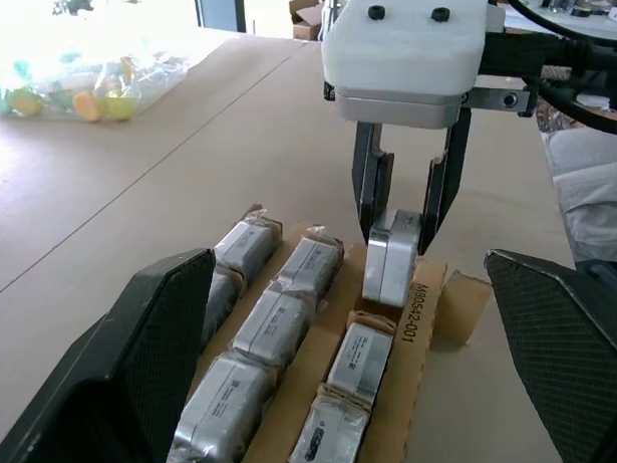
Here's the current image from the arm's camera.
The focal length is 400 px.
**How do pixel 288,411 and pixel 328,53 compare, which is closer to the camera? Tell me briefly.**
That would be pixel 328,53.

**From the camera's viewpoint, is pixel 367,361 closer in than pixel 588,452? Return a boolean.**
false

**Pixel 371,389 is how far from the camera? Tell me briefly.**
About 6.6 in.

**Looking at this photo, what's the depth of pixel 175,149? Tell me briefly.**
16.4 in from the camera.

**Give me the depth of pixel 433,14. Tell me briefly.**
I'd estimate 4.5 in.

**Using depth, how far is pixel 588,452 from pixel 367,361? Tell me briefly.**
Approximately 4.7 in.

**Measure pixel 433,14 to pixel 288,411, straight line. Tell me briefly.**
It's about 6.2 in.

